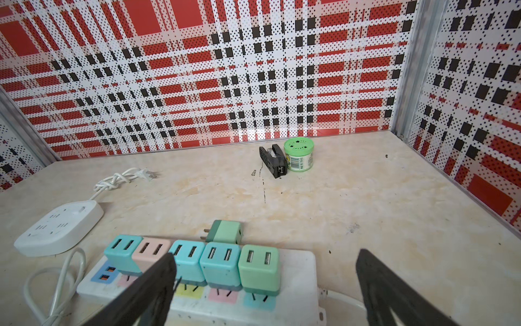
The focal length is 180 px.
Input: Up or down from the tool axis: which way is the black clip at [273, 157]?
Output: In the gripper's frame, the vertical direction toward the black clip at [273, 157] is down.
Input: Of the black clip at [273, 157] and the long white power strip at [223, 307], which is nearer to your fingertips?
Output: The long white power strip, it's closer.
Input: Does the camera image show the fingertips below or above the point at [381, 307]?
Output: In the camera image, the fingertips are above the point at [381, 307].
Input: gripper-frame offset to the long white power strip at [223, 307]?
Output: It's 4.2 cm left, 13.2 cm down and 4.5 cm forward in the gripper's frame.
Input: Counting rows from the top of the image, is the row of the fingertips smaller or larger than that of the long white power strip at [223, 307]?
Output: The row number is smaller for the fingertips.
